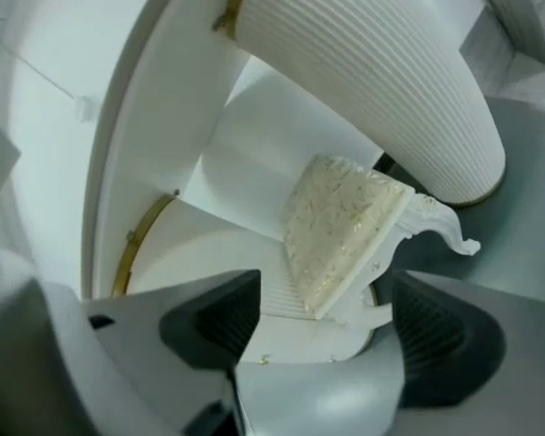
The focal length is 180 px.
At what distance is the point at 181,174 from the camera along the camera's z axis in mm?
563

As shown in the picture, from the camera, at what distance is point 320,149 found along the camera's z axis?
0.682m

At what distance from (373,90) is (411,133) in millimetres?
116

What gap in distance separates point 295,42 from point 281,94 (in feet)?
1.433

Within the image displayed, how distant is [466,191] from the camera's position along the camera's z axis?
1.002 ft

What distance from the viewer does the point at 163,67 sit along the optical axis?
0.166 meters

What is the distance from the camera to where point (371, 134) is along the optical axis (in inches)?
12.09

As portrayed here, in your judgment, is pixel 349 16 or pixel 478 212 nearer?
pixel 349 16

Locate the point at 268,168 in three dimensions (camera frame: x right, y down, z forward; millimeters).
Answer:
(-19, -195, 725)

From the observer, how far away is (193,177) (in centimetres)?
74.0

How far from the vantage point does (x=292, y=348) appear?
1.508ft

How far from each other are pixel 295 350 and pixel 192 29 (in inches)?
26.45

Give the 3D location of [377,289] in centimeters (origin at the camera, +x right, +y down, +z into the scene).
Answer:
(36.8, 28.1, 60.3)

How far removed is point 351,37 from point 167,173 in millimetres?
467

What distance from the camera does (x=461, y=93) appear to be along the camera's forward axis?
0.157m

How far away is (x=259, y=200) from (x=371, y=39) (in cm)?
70.5

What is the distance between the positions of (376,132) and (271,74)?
0.461 meters

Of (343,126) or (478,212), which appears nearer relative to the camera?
(478,212)

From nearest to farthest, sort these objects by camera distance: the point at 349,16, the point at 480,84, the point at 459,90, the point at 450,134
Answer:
the point at 349,16 < the point at 459,90 < the point at 450,134 < the point at 480,84

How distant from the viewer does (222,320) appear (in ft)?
0.246

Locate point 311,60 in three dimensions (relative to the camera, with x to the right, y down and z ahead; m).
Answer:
(0.043, -0.219, 0.194)

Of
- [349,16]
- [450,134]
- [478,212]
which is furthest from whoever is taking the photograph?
[478,212]

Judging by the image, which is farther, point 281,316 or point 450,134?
point 281,316
